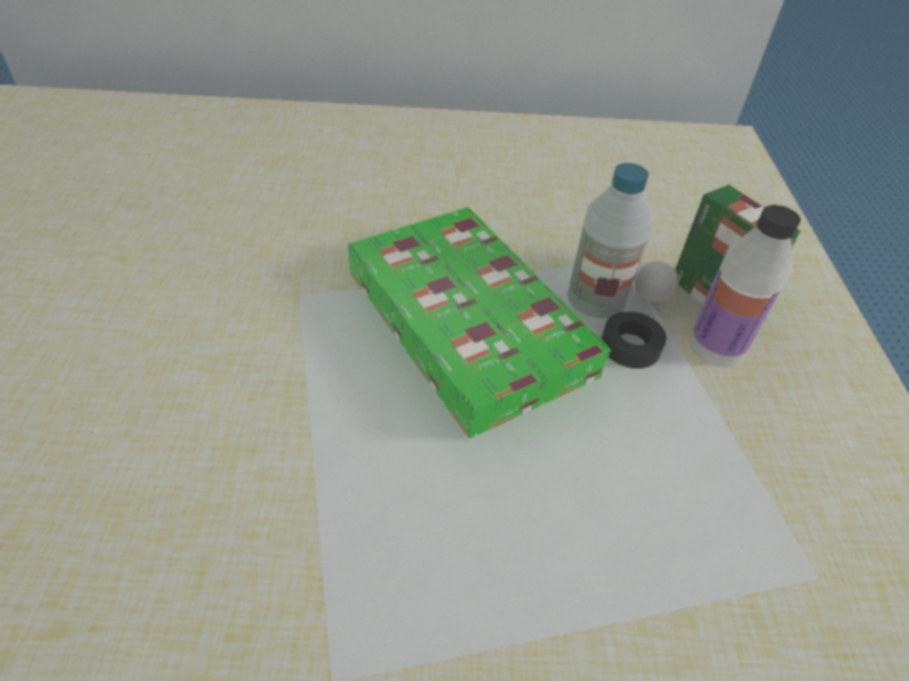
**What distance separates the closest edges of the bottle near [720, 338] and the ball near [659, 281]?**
4 centimeters

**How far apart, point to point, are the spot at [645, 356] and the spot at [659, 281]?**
9 centimeters

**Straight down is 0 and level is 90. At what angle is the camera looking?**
44°

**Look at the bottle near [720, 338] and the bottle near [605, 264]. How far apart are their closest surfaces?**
7 centimeters

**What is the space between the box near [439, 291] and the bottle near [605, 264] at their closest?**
4 centimeters

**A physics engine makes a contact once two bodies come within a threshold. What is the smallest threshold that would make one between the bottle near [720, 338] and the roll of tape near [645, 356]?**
3 centimeters

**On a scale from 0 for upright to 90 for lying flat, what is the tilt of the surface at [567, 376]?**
1°

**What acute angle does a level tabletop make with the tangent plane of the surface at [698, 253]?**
90°

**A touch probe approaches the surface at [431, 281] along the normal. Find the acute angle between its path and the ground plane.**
90°

